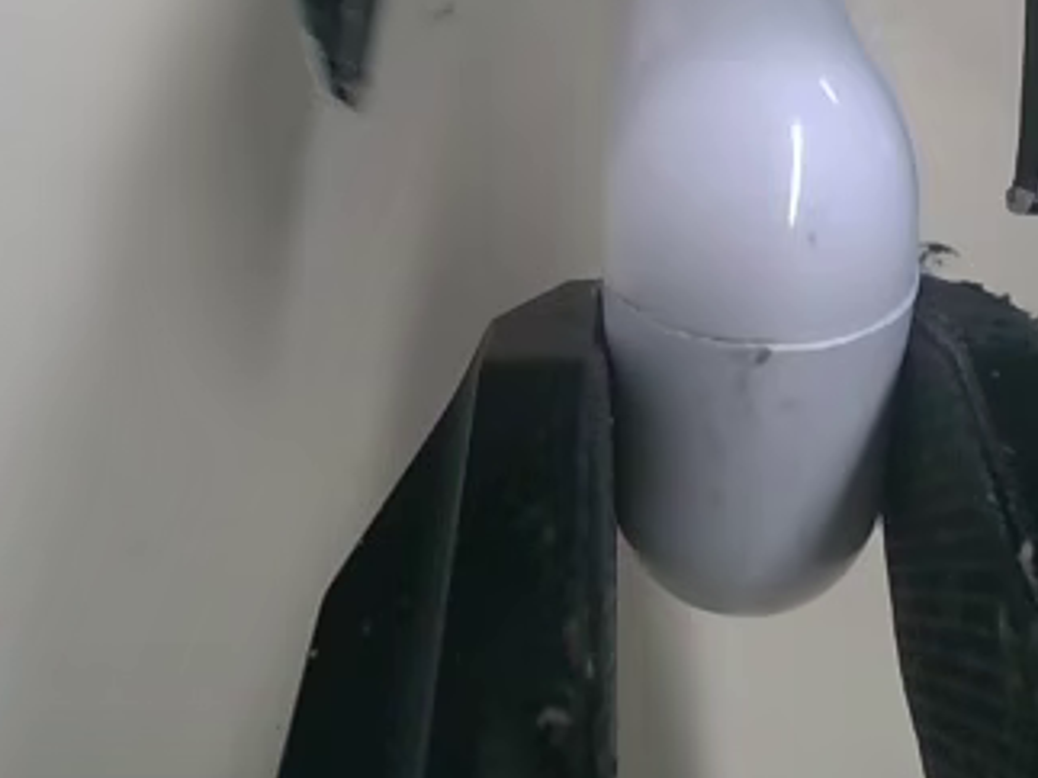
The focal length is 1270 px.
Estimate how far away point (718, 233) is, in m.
0.074
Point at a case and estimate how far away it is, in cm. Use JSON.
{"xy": [760, 313], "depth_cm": 7.4}
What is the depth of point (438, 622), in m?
0.063
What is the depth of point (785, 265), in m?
0.074
